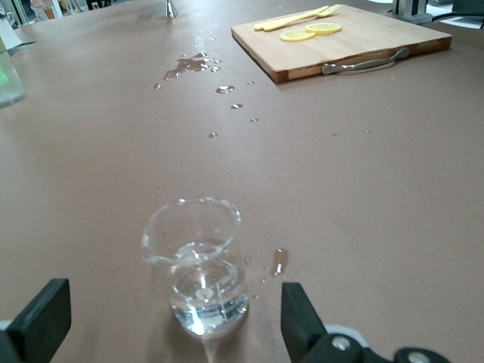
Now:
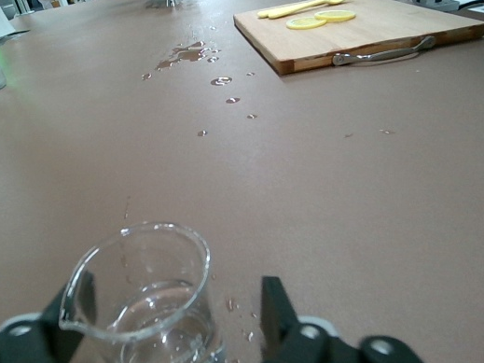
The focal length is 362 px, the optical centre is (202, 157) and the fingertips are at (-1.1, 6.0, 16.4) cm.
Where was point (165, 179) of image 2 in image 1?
[186, 173]
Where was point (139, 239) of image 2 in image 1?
[190, 208]
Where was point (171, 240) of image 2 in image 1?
[211, 209]
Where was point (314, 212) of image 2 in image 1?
[309, 194]
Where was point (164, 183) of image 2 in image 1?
[185, 176]
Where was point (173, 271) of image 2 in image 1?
[210, 231]
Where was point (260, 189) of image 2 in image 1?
[265, 178]
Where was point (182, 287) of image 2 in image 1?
[214, 246]
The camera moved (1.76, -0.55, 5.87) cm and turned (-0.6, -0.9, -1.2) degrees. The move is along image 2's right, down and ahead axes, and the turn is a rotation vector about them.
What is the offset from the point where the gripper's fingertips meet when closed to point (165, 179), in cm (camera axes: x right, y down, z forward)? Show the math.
In image 1: (186, 173)
Lens distortion: small
Without the rotation = (186, 173) rotated by (0.6, 0.9, 1.2) degrees = (191, 169)
Disparity in x = 191 − 165 = 26 px
Pixels from centre = 191 − 202 = -11 px
Depth = (focal length × move right − pixels from centre × move ahead) / disparity = (362 × 1.76 − (-11) × 5.87) / 26 = (637.12 − (-64.57)) / 26 = 701.69 / 26 = 27.0 cm
Right of the camera = (x − centre x) × depth / focal length = (165 − 202) × 27.0 / 362 = -2.8 cm
Down from the camera = (y − centre y) × depth / focal length = (179 − 157) × 27.0 / 362 = 1.6 cm
From the fingertips = (right, down, depth) − fingertips = (-2.8, 1.6, 27.0) − (-1.1, 6.0, 16.4) = (-1.7, -4.4, 10.6) cm
Is that point where the fingertips would close? no
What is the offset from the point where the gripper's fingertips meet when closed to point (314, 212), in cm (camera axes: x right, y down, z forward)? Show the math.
In image 1: (309, 194)
Lens distortion: small
Without the rotation = (309, 194) rotated by (0.6, 0.9, 1.2) degrees = (314, 193)
Disparity in y = 193 − 212 = -19 px
Pixels from centre = 193 − 157 = 36 px
Depth = (focal length × move down − pixels from centre × move ahead) / disparity = (362 × (-0.55) − 36 × 5.87) / (-19) = (-199.1 − 211.32) / (-19) = -410.42 / (-19) = 21.6 cm
Right of the camera = (x − centre x) × depth / focal length = (314 − 202) × 21.6 / 362 = 6.7 cm
Down from the camera = (y − centre y) × depth / focal length = (212 − 157) × 21.6 / 362 = 3.3 cm
From the fingertips = (right, down, depth) − fingertips = (6.7, 3.3, 21.6) − (-1.1, 6.0, 16.4) = (7.8, -2.7, 5.2) cm
Is that point where the fingertips would close? no
